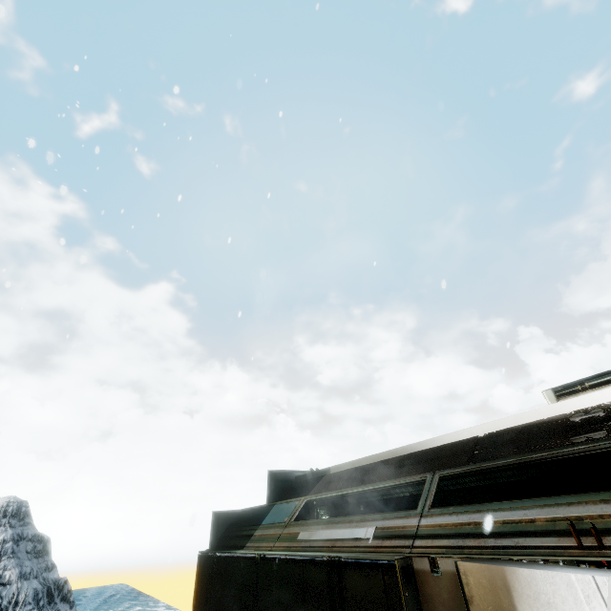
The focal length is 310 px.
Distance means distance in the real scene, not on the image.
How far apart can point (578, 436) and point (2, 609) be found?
13.9m

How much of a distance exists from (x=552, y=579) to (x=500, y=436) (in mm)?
3835

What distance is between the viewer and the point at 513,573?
2381 mm

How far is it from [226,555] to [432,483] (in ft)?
17.7

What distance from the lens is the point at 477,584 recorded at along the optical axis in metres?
2.69

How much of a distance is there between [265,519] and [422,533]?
16.3 feet

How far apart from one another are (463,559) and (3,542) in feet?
44.3

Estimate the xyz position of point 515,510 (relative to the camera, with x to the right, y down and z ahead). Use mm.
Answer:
(2263, 2211, 3299)

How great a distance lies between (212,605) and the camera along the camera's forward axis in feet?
22.6

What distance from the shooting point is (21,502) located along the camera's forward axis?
10.7 meters

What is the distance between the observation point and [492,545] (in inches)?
124

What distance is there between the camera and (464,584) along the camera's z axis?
2826 mm

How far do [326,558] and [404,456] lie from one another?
10.8ft

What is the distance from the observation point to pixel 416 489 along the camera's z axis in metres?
9.38

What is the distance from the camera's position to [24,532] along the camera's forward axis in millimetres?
10117

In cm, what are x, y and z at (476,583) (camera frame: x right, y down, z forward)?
(151, 246, 270)

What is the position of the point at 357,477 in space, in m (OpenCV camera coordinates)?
(1.30, 4.30, 7.62)

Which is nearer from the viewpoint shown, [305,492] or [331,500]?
[305,492]

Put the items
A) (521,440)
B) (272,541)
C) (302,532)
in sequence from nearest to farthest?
(521,440), (302,532), (272,541)

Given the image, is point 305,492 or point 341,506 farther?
point 341,506

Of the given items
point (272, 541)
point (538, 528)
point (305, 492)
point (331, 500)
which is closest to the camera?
point (538, 528)

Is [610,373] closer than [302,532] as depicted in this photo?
No

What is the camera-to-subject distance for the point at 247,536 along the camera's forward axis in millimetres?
7445
